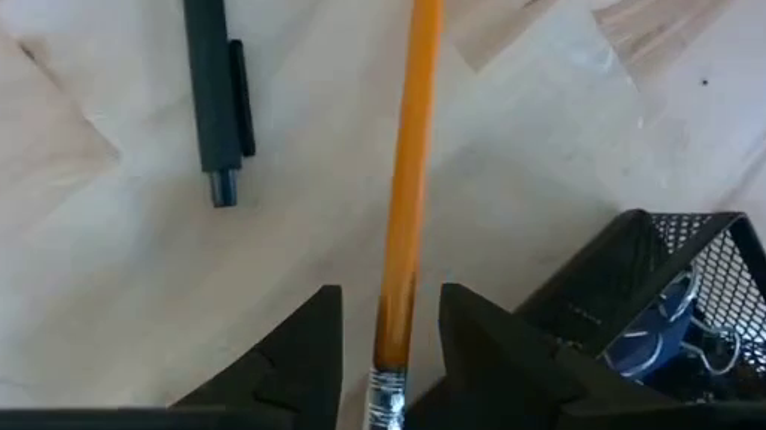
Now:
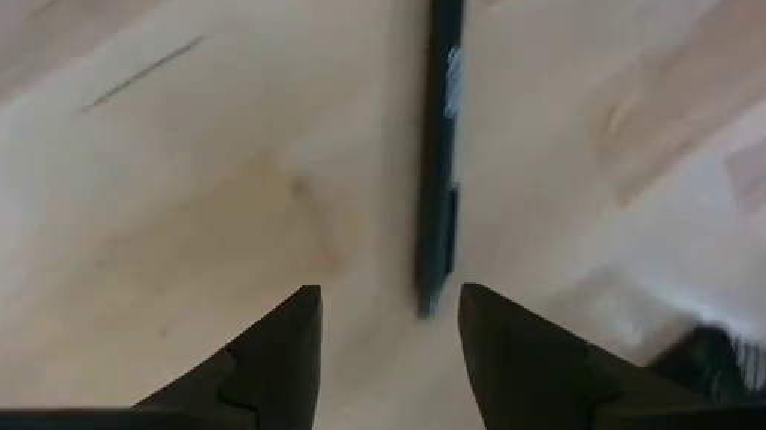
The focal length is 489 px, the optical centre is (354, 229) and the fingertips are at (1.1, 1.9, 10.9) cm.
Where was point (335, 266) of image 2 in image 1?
[96, 152]
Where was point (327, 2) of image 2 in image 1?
out of view
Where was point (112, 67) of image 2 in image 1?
out of view
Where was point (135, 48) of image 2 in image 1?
out of view
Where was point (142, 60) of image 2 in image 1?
out of view
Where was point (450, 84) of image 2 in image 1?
out of view
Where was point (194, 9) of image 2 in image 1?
out of view
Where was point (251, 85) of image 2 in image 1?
out of view
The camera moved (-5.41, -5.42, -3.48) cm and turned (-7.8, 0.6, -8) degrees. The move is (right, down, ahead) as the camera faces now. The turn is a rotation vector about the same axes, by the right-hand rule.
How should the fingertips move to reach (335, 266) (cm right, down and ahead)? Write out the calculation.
Same point in image 1: (96, 152)
Lens distortion: small
With the camera's turn undone = (96, 152) rotated by (7.8, -0.6, 8) degrees = (98, 44)
Disparity in x = 98 - 335 = -237 px
Pixels from centre = 98 - 354 = -256 px
Depth = (focal length × move right - pixels from centre × move ahead) / disparity = (489 × (-5.41) - (-256) × (-3.48)) / (-237) = (-2645.49 - 890.88) / (-237) = -3536.37 / (-237) = 14.9 cm
Right of the camera = (x - centre x) × depth / focal length = (335 - 354) × 14.9 / 489 = -0.6 cm
Down from the camera = (y - centre y) × depth / focal length = (266 - 229) × 14.9 / 489 = 1.1 cm
From the fingertips = (right, down, depth) - fingertips = (-0.6, 1.1, 14.9) - (1.1, 1.9, 10.9) = (-1.7, -0.8, 4.0) cm
Between the fingers? no
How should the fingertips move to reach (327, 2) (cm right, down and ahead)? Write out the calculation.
Same point in image 1: out of view, so can't triangulate
Depth by eye ≈ 13.1 cm
Right of the camera = (x - centre x) × depth / focal length = (327 - 354) × 13.1 / 489 = -0.7 cm
Down from the camera = (y - centre y) × depth / focal length = (2 - 229) × 13.1 / 489 = -6.1 cm
From the fingertips = (right, down, depth) - fingertips = (-0.7, -6.1, 13.1) - (1.1, 1.9, 10.9) = (-1.8, -8.0, 2.2) cm
Between the fingers? no
